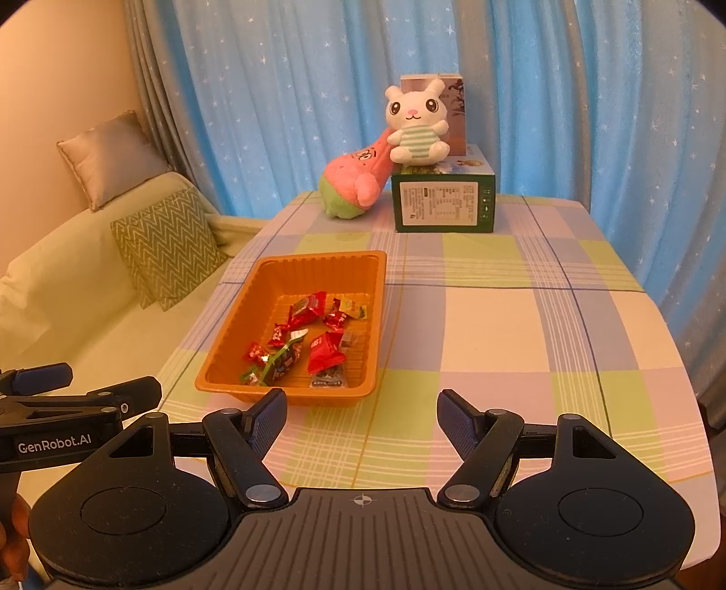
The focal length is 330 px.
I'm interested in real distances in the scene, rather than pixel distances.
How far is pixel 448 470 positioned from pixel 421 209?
493 mm

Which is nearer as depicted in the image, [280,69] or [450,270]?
[450,270]

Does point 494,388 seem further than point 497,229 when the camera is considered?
No

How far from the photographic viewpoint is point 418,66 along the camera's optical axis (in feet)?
2.463

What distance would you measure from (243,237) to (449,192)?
98.0cm

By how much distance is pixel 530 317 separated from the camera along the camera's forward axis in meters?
0.463

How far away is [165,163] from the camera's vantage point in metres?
1.305

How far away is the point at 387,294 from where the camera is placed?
0.544 meters

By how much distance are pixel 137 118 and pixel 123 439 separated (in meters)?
1.841

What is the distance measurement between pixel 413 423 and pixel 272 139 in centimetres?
116.9

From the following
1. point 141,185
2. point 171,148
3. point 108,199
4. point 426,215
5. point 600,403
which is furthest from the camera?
point 171,148

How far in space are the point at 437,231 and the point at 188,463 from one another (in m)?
0.596

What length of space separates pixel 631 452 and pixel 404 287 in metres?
0.419

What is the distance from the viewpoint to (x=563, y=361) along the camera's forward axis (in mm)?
394

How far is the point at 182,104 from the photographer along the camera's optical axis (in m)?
1.135

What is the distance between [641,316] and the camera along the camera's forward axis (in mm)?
420

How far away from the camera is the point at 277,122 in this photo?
107.8cm

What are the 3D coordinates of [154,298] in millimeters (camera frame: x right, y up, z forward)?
(-855, 63, 1217)

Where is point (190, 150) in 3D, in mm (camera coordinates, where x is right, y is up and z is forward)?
(-788, 752, 1292)

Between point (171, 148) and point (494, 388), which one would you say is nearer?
point (494, 388)

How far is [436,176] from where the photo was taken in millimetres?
595

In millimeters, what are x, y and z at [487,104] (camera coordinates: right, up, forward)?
(310, 516, 681)

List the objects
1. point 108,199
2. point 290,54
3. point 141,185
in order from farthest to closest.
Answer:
point 141,185, point 108,199, point 290,54
